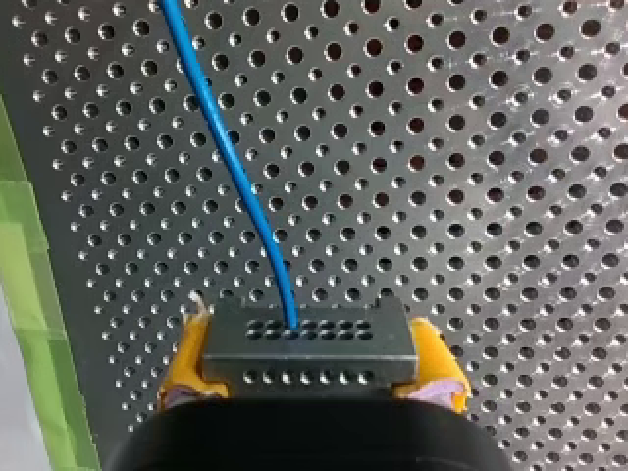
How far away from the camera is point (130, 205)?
0.355 metres

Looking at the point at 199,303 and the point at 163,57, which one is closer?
the point at 163,57

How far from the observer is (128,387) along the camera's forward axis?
41.4 cm

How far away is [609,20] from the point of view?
27.9cm

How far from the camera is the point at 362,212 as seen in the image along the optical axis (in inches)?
13.22

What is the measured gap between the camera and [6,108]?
34.2 cm

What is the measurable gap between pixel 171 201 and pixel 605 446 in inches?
12.18

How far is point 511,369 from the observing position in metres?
0.363

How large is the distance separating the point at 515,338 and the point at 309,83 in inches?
7.52

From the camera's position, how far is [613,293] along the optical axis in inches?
13.07

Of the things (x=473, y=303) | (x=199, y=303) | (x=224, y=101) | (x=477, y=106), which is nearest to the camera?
(x=477, y=106)

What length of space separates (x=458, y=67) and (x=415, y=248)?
10.0 centimetres

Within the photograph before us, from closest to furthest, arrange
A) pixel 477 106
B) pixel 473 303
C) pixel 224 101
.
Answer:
pixel 477 106
pixel 224 101
pixel 473 303

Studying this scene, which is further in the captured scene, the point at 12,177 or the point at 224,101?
the point at 12,177

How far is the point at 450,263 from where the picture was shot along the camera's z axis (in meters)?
0.343

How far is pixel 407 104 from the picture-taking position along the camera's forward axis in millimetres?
307

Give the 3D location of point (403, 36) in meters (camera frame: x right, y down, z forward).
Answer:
(0.044, -0.098, 0.295)

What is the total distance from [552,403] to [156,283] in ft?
0.849

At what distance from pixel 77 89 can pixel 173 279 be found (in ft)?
0.409

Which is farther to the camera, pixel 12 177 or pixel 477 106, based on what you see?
pixel 12 177

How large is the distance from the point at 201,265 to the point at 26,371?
17.0cm

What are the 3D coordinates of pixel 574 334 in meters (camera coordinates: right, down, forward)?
(0.151, 0.058, 0.346)

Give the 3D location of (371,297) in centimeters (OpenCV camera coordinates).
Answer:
(3.5, 3.7, 35.7)
